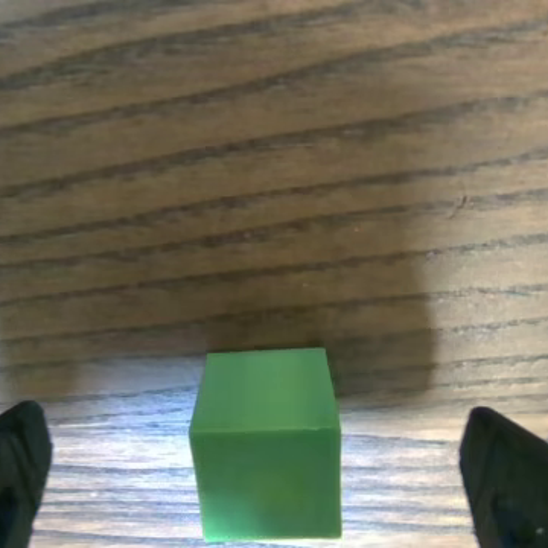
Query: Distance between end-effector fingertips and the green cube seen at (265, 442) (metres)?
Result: 0.014m
